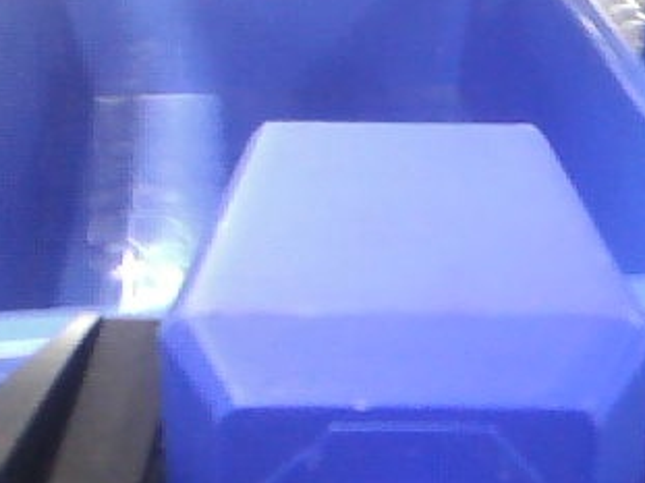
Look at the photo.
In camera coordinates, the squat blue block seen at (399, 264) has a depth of 94 millimetres.
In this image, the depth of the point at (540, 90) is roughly 589 millimetres.
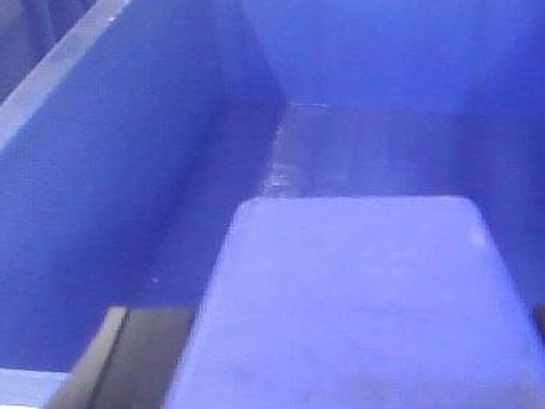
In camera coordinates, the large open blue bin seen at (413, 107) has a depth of 699 millimetres.
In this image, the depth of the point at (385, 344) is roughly 81 millimetres.
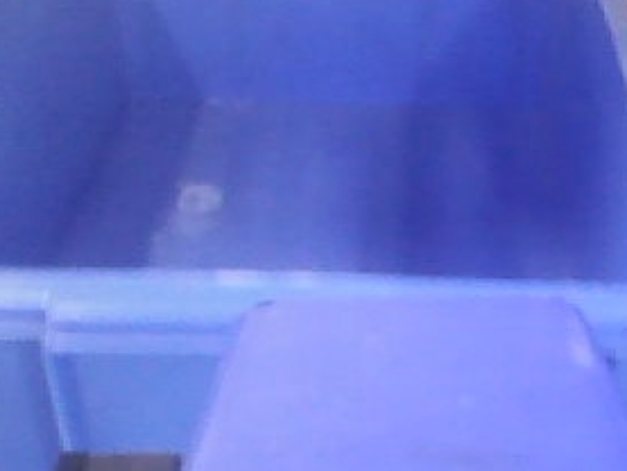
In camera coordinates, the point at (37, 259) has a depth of 676 millimetres.
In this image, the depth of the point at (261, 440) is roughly 93 millimetres.
